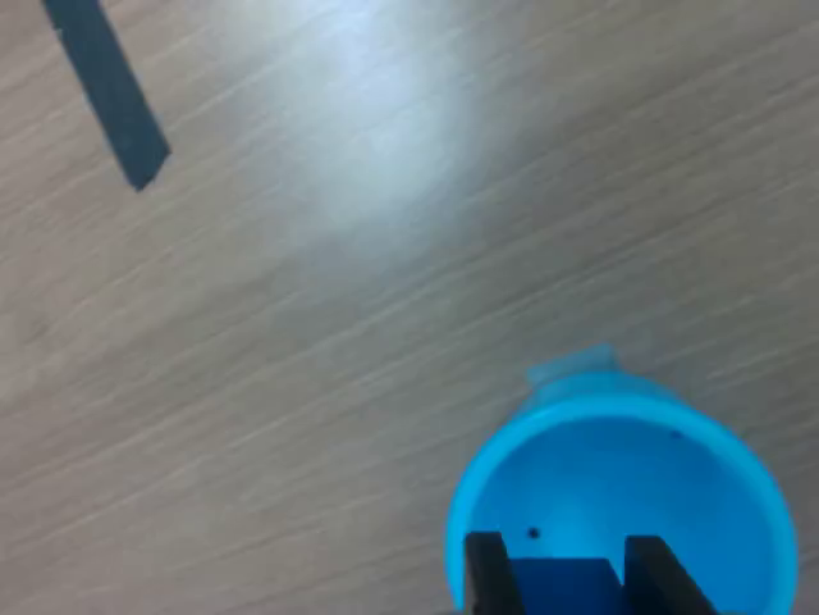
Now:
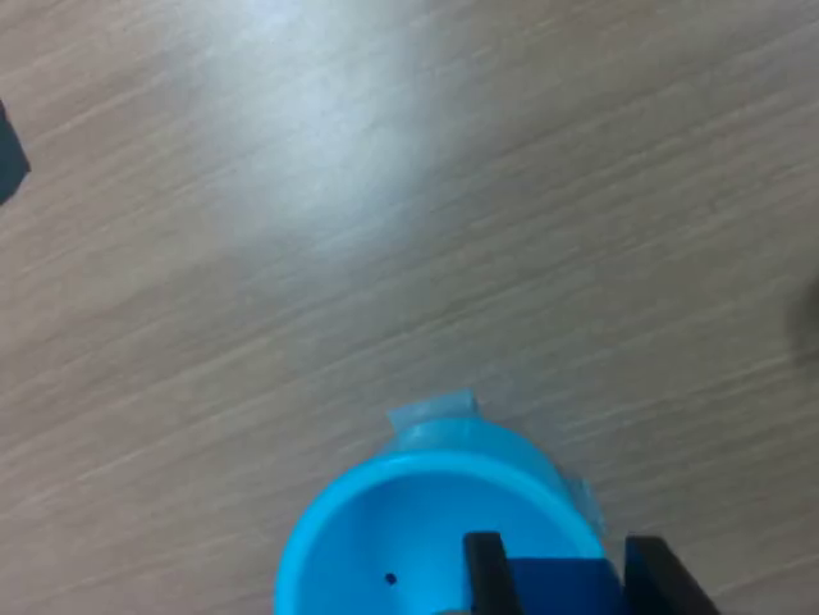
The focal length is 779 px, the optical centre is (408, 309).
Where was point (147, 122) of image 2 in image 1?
[278, 99]
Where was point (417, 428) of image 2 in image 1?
[559, 382]
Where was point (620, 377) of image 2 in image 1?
[764, 322]
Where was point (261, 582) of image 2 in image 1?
[407, 539]
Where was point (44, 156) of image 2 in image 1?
[180, 140]
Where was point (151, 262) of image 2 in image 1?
[287, 235]
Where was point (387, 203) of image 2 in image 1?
[517, 162]
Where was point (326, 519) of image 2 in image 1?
[498, 467]
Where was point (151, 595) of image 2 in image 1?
[301, 555]
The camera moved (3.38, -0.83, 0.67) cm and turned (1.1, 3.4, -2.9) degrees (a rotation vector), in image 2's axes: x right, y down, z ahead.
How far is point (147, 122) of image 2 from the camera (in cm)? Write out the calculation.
Match in image 1: (278, 99)
Lens distortion: small
Corrected for the turn = (278, 99) rotated by (-1.1, -3.4, 2.9) degrees = (241, 105)
Disparity in x = 241 - 147 = 94 px
Pixels from centre = 241 - 408 = -167 px
Depth = (focal length * move right - pixels from centre * move ahead) / disparity = (779 * 3.38 - (-167) * 0.67) / 94 = (2633.02 - (-111.89)) / 94 = 2744.91 / 94 = 29.2 cm
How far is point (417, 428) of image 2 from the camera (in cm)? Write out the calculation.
Match in image 1: (559, 382)
Lens distortion: small
Corrected for the turn = (559, 382) rotated by (-1.1, -3.4, 2.9) degrees = (508, 403)
Disparity in x = 508 - 417 = 91 px
Pixels from centre = 508 - 408 = 100 px
Depth = (focal length * move right - pixels from centre * move ahead) / disparity = (779 * 3.38 - 100 * 0.67) / 91 = (2633.02 - 67) / 91 = 2566.02 / 91 = 28.2 cm
